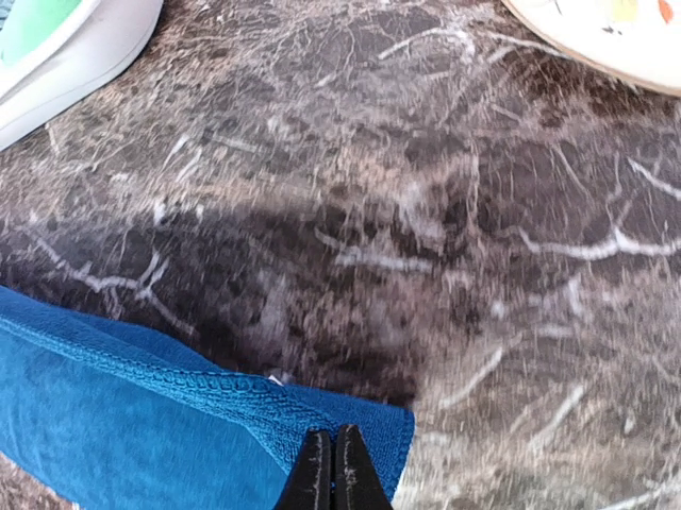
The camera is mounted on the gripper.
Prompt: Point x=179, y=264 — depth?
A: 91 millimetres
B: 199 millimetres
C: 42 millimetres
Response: B: 199 millimetres

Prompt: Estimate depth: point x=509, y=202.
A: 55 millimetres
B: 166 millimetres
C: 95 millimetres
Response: B: 166 millimetres

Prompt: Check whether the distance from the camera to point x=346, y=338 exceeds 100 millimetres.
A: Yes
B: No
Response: A: Yes

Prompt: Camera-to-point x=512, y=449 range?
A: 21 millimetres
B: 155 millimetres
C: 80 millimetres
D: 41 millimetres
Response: B: 155 millimetres

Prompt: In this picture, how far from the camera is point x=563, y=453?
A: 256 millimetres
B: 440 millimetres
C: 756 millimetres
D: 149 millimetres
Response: D: 149 millimetres

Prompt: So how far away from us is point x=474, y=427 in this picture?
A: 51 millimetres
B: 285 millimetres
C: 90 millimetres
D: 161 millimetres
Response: D: 161 millimetres

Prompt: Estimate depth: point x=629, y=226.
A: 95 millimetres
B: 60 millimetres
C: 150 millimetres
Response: C: 150 millimetres

